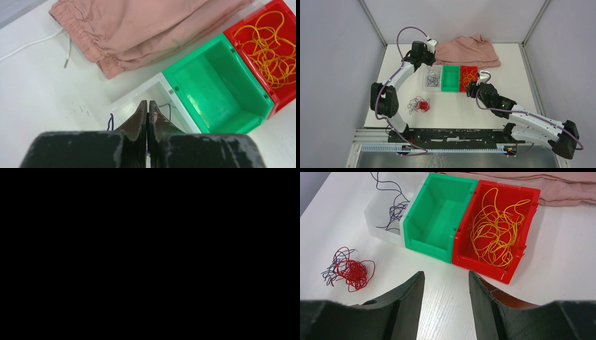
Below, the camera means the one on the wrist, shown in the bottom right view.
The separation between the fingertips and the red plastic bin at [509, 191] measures 23.9 centimeters.
